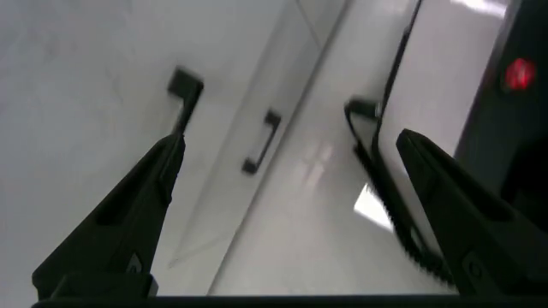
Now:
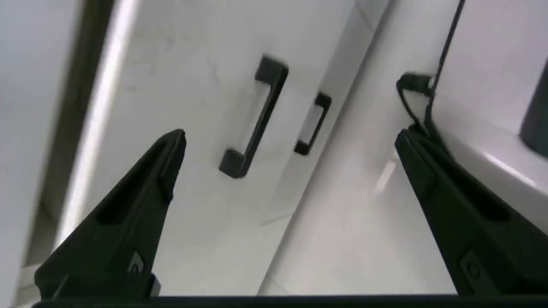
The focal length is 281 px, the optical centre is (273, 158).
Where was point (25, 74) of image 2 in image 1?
out of view
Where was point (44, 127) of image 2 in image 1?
out of view
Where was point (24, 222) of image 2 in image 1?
out of view
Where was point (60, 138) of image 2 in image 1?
out of view
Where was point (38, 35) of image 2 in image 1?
out of view
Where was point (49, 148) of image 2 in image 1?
out of view
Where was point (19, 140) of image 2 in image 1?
out of view
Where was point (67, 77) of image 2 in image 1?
out of view
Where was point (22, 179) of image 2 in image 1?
out of view
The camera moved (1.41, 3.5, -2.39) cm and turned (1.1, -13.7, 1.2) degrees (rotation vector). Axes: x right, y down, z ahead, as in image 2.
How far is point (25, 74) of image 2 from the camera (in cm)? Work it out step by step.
Match in image 1: out of view, so can't triangulate
Depth ≈ 15.0 cm
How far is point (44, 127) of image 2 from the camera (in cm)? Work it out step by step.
Match in image 1: out of view, so can't triangulate
Depth ≈ 16.6 cm
